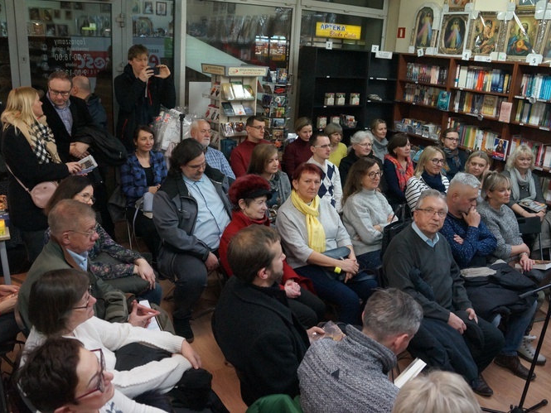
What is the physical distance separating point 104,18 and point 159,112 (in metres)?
1.36

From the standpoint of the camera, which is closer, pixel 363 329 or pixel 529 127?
pixel 363 329

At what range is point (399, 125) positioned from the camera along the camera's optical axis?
809cm

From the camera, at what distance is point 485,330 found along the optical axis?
127 inches

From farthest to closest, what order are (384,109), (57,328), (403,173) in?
(384,109) > (403,173) > (57,328)

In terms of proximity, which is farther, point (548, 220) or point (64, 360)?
point (548, 220)

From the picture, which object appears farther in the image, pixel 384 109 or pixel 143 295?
pixel 384 109

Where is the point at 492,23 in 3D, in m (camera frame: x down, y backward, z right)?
(-2.41, -6.68, 2.85)

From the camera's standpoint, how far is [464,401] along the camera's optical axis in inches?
55.8

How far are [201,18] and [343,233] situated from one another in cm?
412

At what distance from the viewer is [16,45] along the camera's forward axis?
5372 millimetres

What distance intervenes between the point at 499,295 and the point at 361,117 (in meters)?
4.99

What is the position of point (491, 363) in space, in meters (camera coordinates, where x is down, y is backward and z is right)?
(1.14, -3.66, 1.56)

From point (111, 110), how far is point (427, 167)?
379 centimetres

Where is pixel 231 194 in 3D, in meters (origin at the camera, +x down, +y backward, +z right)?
(-0.09, -3.52, -0.31)

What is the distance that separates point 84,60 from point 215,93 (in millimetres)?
1561

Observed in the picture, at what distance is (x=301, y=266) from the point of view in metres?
3.63

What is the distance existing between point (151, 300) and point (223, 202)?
101 centimetres

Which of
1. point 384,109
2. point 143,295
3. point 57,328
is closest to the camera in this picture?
point 57,328

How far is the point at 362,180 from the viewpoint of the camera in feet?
13.2

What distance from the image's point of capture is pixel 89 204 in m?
3.04

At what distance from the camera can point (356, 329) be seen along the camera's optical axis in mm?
1952

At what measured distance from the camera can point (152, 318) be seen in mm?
2777
